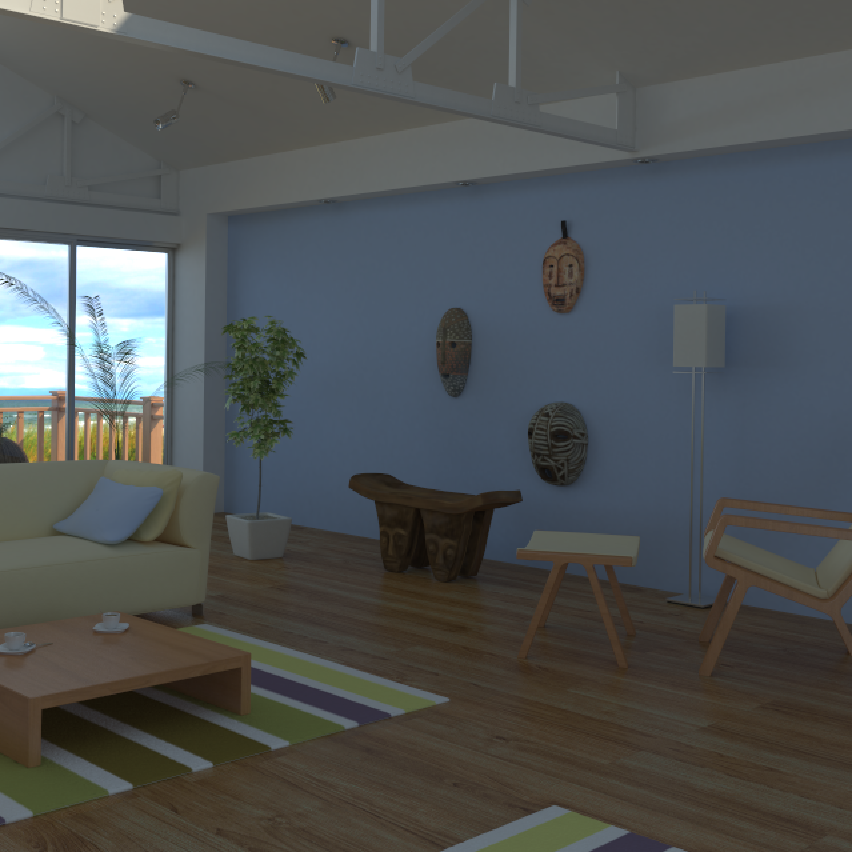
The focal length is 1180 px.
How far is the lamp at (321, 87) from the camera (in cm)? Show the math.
Edge pixels: (339, 36), (322, 103)
Actual size ≈ 36.8 cm
Size in pixels = √((339 - 322)² + (103 - 36)²) = 69 px
Distance = focal length × actual size / size in pixels = 1180 × 36.8 / 69 = 629.3 cm
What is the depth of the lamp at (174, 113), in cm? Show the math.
Edge pixels: (192, 81), (158, 130)
Actual size ≈ 37.2 cm
Size in pixels = √((192 - 158)² + (130 - 81)²) = 60 px
Distance = focal length × actual size / size in pixels = 1180 × 37.2 / 60 = 731.6 cm
